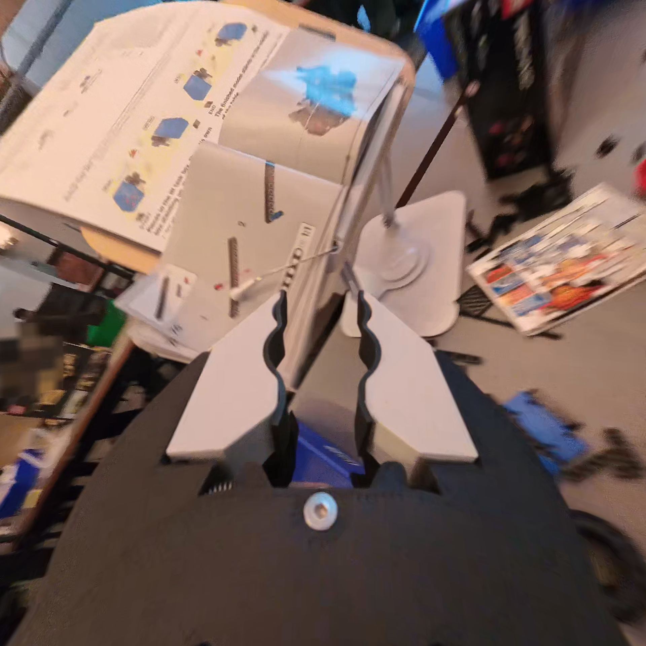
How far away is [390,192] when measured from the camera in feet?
1.224

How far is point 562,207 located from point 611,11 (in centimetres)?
30.8

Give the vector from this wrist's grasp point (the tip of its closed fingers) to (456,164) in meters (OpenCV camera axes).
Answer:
(0.203, -0.227, 0.262)

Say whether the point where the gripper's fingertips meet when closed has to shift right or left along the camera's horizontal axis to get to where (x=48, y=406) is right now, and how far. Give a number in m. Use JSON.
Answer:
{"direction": "left", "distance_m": 1.350}

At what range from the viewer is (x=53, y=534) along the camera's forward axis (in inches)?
59.82

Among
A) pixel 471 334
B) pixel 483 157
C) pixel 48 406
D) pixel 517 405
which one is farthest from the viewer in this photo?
pixel 48 406

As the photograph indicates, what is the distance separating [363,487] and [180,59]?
0.462 m

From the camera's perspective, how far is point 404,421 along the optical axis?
0.069m

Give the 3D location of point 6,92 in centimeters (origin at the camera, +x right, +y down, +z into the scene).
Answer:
(-519.7, -378.4, 444.6)

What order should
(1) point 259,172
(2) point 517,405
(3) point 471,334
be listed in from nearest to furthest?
(1) point 259,172 → (2) point 517,405 → (3) point 471,334

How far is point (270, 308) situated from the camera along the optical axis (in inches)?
4.60

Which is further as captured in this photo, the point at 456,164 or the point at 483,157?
the point at 456,164

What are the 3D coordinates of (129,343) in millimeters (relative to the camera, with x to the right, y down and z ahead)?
(-980, 105, 1374)

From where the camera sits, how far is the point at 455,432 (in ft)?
0.219

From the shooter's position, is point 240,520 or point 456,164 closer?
point 240,520

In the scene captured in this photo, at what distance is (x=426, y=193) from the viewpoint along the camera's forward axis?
16.88 inches

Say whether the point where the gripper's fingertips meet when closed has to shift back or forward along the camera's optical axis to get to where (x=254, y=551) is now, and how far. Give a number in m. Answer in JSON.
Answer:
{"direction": "back", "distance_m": 0.107}

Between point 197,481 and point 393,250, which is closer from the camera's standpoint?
point 197,481

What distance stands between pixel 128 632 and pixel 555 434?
0.946 feet

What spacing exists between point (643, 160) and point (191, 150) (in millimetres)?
412

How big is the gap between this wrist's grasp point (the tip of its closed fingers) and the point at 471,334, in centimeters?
22.3

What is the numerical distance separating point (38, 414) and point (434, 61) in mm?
2000

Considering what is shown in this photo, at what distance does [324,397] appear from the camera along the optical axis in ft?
1.290

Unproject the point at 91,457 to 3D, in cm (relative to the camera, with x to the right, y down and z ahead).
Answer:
(-167.0, 97.3, 195.7)

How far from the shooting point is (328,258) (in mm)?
230

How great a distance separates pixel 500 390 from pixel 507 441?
9.40 inches

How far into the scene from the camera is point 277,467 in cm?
29.7
